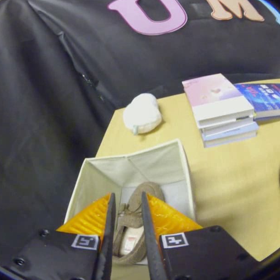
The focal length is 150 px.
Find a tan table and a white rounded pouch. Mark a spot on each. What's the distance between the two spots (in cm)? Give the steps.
Tan table: at (245, 174), depth ≈ 27.4 cm
White rounded pouch: at (142, 114), depth ≈ 47.0 cm
Offset across the image ≈ 30.6 cm
Depth offset = 47.0 − 27.4 = 19.6 cm
Total distance = √(offset across the image² + depth offset²) = √(30.6² + 19.6²) = 36.3 cm
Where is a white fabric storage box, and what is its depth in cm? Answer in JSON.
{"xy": [154, 163], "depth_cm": 27.6}
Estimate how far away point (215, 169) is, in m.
0.327
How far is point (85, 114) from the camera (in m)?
0.724
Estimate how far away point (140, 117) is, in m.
0.470
